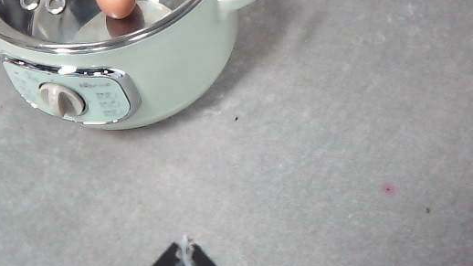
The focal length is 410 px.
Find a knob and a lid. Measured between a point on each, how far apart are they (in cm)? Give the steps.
Knob: pixel (64, 102), depth ≈ 35.2 cm
Lid: pixel (33, 0), depth ≈ 41.1 cm
Offset in the image plane ≈ 12.1 cm
Depth offset = 41.1 - 35.2 = 5.9 cm
Total distance = sqrt(offset in the image plane^2 + depth offset^2) = sqrt(12.1^2 + 5.9^2) = 13.5 cm
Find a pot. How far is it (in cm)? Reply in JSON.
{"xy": [86, 68], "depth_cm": 32.5}
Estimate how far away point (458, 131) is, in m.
0.395
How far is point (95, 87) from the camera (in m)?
0.340
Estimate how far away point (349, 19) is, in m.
0.462
